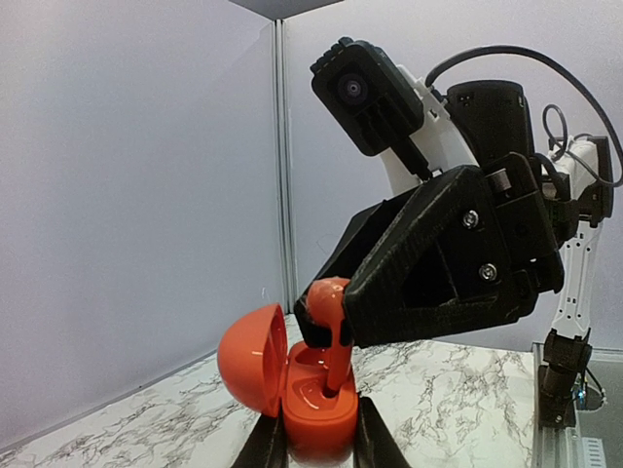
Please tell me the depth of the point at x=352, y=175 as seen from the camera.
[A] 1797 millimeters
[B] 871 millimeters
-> B
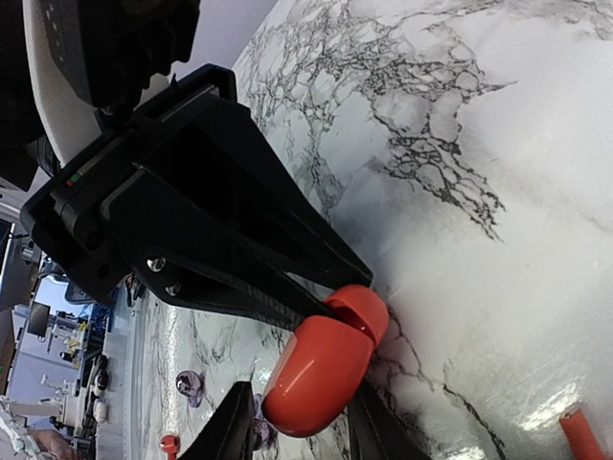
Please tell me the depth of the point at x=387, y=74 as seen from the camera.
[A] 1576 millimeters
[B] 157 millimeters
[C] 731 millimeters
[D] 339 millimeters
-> B
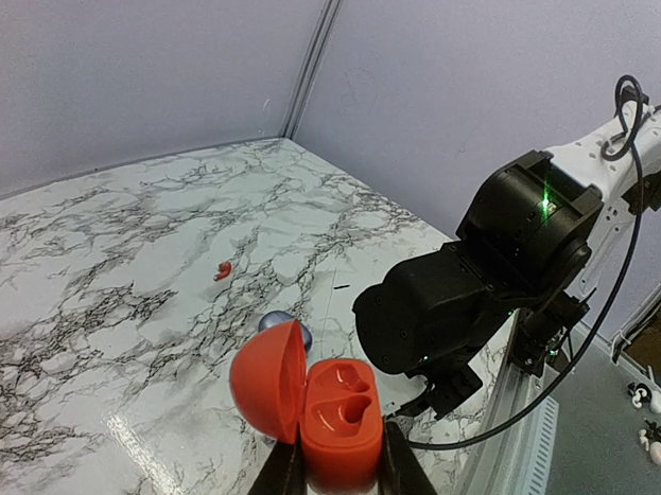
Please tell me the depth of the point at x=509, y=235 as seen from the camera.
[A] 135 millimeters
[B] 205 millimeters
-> B
